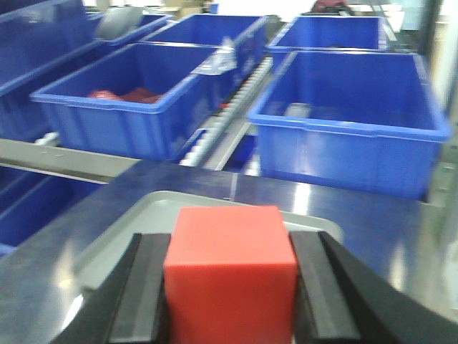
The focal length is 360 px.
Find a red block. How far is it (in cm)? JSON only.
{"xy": [230, 273], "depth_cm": 9.1}
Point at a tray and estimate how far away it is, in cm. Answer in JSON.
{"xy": [117, 247], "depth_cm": 55.7}
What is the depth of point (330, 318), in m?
0.08
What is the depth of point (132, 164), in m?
0.85
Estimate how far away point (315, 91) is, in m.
1.08
